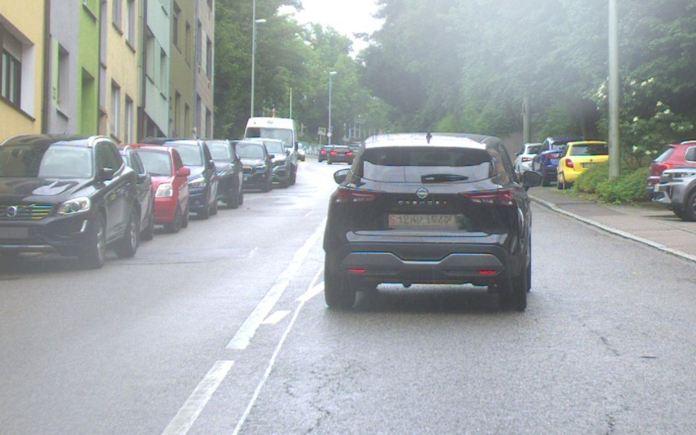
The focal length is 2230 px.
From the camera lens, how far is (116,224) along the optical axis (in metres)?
27.5

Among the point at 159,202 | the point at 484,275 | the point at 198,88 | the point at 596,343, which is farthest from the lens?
the point at 198,88

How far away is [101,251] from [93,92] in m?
21.0

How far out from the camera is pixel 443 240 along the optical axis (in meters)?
19.0

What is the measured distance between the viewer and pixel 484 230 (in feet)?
62.6

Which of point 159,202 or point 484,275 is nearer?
point 484,275

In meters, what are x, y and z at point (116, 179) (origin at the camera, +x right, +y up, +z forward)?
(-2.91, 0.48, 28.12)

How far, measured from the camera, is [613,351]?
16.4 m

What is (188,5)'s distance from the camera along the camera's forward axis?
68518mm

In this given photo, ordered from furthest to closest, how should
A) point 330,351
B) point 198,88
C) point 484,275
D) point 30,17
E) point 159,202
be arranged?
point 198,88 > point 30,17 > point 159,202 > point 484,275 > point 330,351

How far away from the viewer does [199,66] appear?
2858 inches

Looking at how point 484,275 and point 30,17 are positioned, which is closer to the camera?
point 484,275

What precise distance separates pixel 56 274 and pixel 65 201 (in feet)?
3.19

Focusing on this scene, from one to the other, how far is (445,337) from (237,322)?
5.93ft

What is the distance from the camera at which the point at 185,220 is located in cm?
3781

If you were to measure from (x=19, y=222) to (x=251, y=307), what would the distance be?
280 inches

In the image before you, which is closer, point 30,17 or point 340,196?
point 340,196

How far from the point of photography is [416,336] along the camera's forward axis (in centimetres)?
1764

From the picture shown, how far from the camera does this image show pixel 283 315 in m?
19.3

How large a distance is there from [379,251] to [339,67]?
1.60m

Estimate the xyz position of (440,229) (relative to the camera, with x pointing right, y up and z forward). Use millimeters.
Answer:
(787, -105, 19044)

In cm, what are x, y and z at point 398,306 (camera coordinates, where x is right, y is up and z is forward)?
(46, -81, 2047)

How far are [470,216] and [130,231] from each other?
1023 cm
